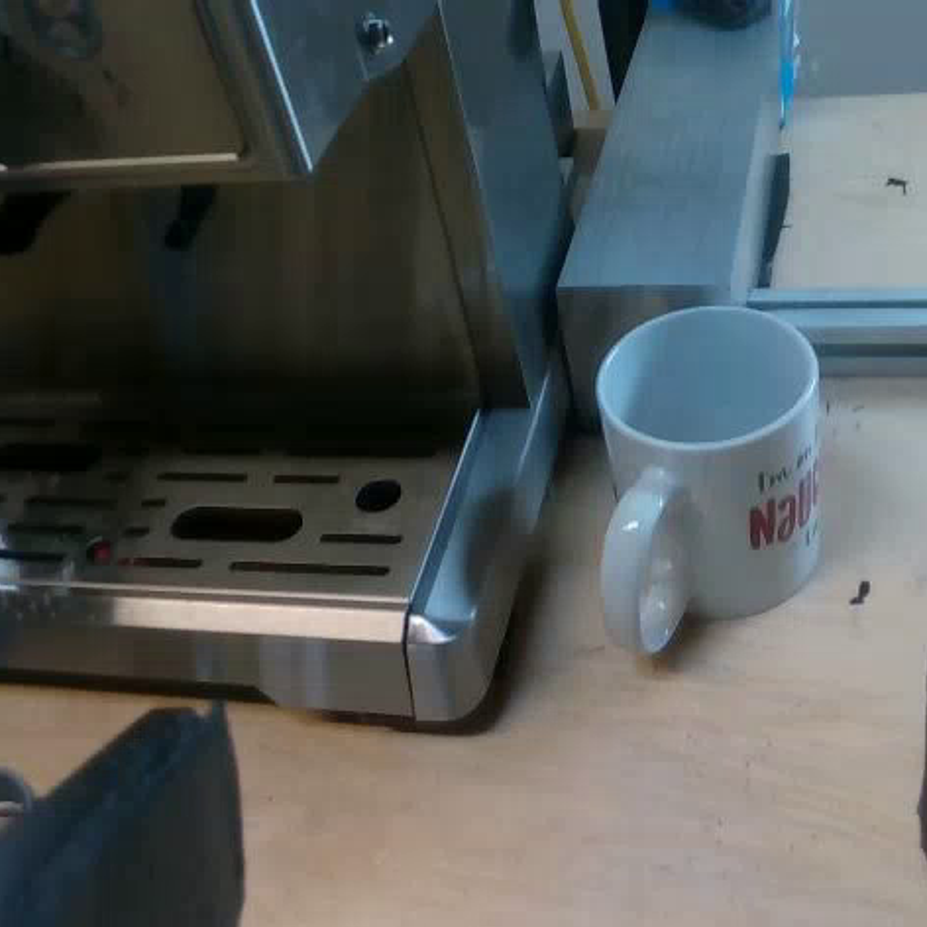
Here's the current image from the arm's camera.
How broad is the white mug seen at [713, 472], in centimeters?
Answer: roughly 7.7 cm
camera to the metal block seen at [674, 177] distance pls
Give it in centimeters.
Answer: roughly 57.0 cm
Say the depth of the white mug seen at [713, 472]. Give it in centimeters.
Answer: roughly 42.1 cm
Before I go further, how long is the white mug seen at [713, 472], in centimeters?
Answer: roughly 12.2 cm
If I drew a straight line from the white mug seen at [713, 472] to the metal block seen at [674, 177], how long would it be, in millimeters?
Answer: roughly 206 mm
